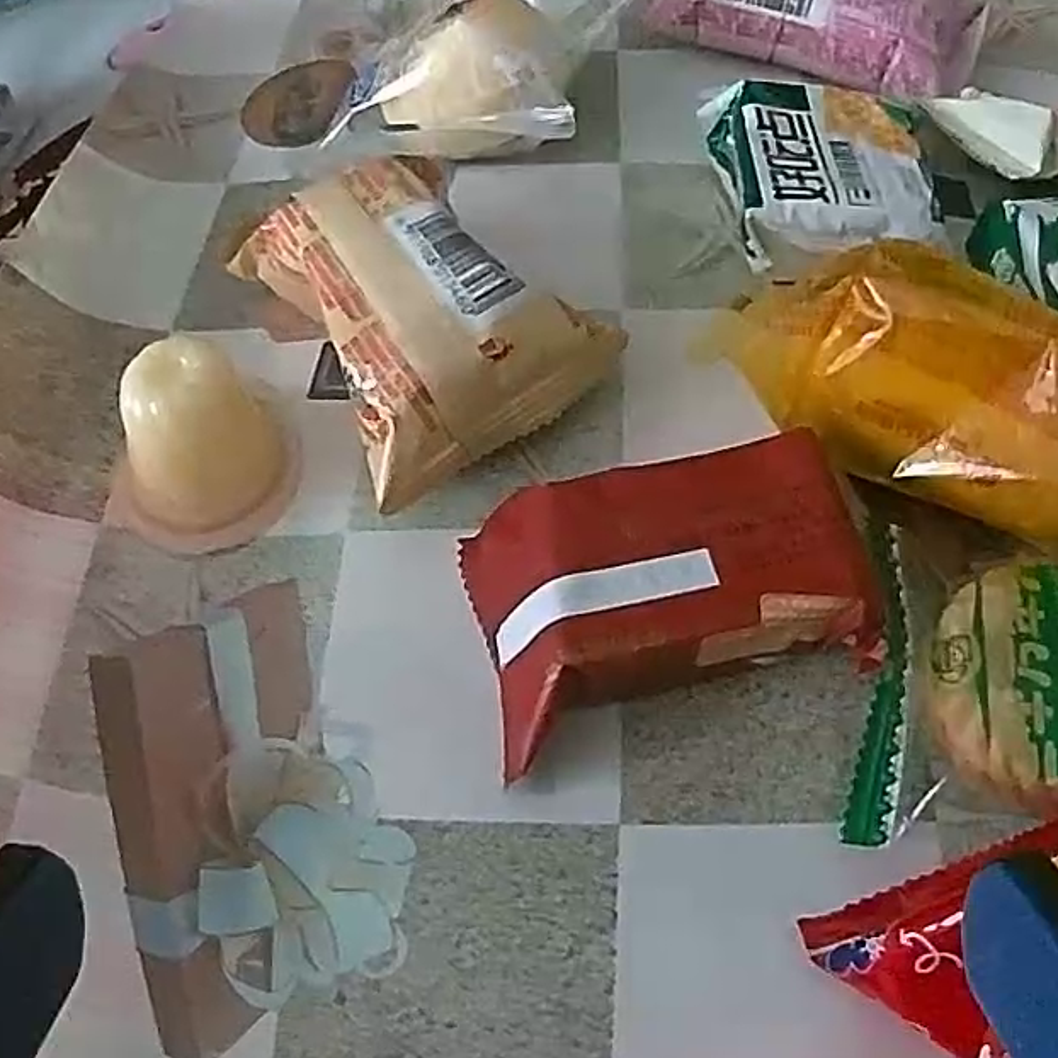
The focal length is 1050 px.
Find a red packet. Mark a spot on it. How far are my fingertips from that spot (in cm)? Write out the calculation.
Where the fingertips would meet: pixel (513, 831), depth: about 13.1 cm
Red packet: pixel (667, 572), depth: about 19.3 cm
Forward = object depth - fingertip depth = 19.3 - 13.1 = 6.2 cm
Right of the fingertips: about 2.8 cm
Down from the fingertips: about -3.2 cm
Straight-line distance = sqrt(forward^2 + right^2 + down^2) = sqrt(6.2^2 + 2.8^2 + (-3.2)^2) = 7.5 cm
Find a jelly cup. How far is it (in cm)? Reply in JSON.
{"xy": [199, 427], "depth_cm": 21.9}
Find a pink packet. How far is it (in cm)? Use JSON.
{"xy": [803, 11], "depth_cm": 29.4}
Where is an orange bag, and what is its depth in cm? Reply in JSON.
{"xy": [973, 393], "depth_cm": 18.5}
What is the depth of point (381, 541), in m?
0.23
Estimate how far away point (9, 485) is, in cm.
23.3
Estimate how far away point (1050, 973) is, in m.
0.09
